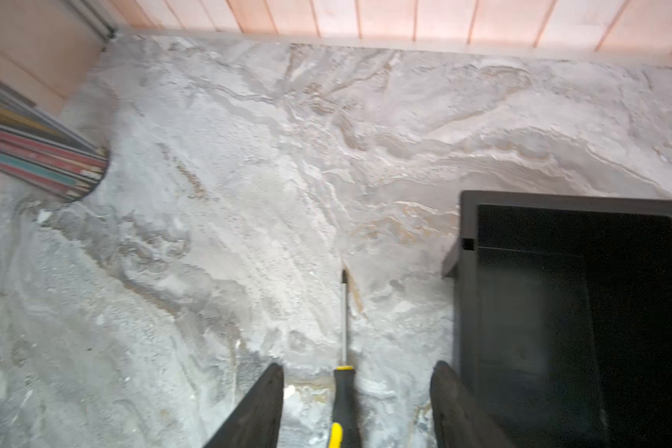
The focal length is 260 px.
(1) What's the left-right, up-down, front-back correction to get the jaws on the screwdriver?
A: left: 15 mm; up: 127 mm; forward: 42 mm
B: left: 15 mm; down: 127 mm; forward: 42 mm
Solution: B
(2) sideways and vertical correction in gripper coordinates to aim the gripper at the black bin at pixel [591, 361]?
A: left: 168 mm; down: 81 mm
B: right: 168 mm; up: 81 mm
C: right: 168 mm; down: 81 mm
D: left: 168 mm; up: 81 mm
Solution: C
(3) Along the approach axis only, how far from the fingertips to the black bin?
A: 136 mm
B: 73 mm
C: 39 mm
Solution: B
